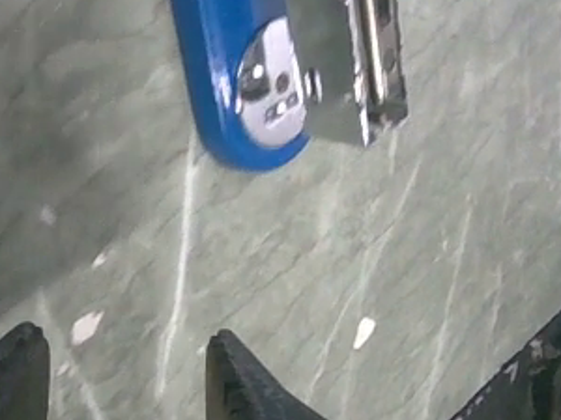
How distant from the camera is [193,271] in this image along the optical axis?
0.191 m

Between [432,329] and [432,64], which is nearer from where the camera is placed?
[432,64]

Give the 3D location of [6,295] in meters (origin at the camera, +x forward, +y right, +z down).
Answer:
(0.153, -0.054, 0.017)

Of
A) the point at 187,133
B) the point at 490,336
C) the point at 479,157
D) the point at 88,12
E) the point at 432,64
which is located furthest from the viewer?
the point at 490,336

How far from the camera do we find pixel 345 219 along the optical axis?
0.230 m

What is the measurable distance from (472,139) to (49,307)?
15.7cm

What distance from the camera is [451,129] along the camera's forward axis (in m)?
0.257

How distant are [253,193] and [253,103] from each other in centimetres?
2.9

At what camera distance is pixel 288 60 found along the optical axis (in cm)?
17.9

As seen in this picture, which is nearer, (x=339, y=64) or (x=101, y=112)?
(x=101, y=112)

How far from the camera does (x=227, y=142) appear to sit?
0.177 meters

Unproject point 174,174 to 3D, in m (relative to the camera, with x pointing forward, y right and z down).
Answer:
(0.178, -0.024, -0.008)

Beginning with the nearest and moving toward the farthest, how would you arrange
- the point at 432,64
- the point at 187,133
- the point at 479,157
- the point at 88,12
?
the point at 88,12 < the point at 187,133 < the point at 432,64 < the point at 479,157

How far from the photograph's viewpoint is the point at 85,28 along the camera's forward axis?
0.496 feet

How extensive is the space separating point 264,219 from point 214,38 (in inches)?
2.17

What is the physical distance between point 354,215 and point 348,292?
0.079 ft

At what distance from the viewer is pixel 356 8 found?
0.188m

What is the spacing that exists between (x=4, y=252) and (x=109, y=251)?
0.025 meters

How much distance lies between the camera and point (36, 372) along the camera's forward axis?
13.3 centimetres

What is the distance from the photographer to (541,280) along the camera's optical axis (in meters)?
0.339

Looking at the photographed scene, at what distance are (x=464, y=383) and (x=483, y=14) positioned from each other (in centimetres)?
13.9

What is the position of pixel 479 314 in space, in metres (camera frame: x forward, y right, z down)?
(0.308, 0.071, 0.039)

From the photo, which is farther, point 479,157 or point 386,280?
point 479,157
